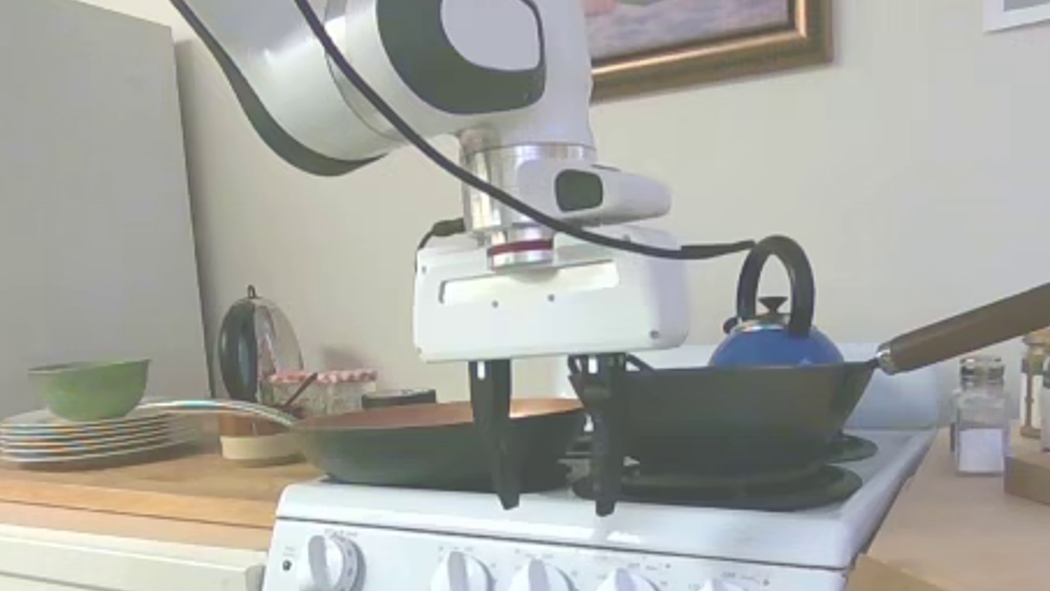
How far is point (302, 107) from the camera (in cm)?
51.8
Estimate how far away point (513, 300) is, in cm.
57.7
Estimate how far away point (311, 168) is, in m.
0.566
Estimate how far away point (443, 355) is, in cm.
61.9
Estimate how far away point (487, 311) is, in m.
0.590
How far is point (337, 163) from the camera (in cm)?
56.1
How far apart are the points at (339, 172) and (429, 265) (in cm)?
8.2
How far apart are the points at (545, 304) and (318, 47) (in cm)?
19.0
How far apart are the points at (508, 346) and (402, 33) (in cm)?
19.8
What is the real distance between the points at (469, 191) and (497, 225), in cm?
3.2
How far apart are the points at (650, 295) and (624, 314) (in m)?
0.022
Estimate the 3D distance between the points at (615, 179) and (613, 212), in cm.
1.8
